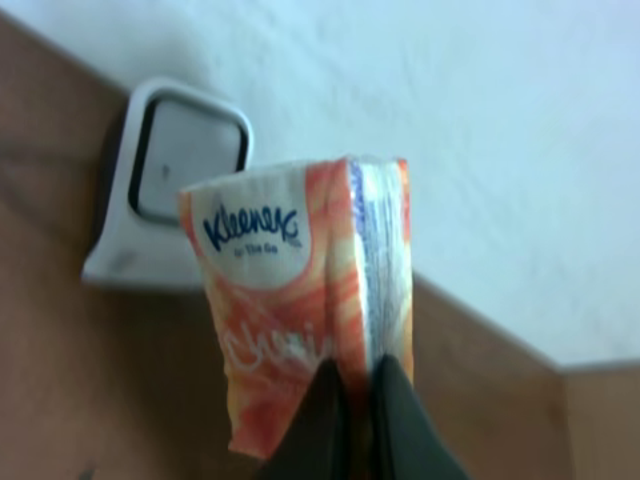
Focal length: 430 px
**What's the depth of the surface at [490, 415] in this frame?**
0.580 m

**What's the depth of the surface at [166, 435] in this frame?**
0.302 m

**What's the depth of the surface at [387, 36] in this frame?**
0.308 m

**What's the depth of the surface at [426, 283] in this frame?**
0.566 m

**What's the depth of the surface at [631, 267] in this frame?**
0.494 m

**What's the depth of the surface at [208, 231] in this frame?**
0.102 m

